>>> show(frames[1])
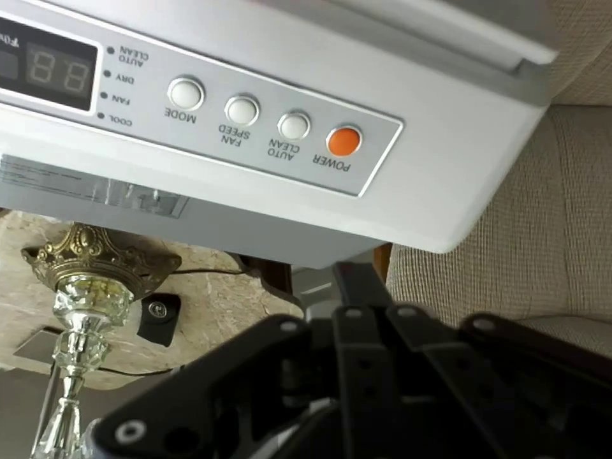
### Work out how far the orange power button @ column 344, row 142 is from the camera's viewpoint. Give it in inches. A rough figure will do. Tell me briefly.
Maybe 9 in.

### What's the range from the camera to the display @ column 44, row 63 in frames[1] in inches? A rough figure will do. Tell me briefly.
7 in from the camera.

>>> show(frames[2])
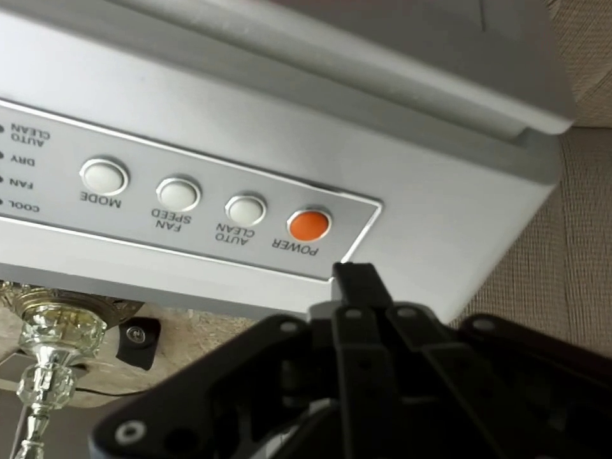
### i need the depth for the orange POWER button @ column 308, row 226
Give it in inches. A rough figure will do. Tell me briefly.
Close to 7 in.

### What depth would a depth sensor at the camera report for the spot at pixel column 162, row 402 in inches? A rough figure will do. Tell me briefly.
It's roughly 4 in from the lens.

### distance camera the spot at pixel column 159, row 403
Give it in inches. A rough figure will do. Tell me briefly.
Somewhere near 4 in.

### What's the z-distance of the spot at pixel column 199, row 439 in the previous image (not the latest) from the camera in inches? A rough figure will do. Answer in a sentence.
The camera is 3 in from the spot at pixel column 199, row 439 in the previous image (not the latest).

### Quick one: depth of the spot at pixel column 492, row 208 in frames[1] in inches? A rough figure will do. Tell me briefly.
It's 26 in away.

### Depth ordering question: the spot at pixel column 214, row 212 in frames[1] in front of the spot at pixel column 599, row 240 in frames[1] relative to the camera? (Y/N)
Y

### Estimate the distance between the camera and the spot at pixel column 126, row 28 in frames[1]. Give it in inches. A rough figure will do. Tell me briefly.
Somewhere near 7 in.

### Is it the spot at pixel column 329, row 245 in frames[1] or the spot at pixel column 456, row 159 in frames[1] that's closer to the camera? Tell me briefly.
the spot at pixel column 456, row 159 in frames[1]

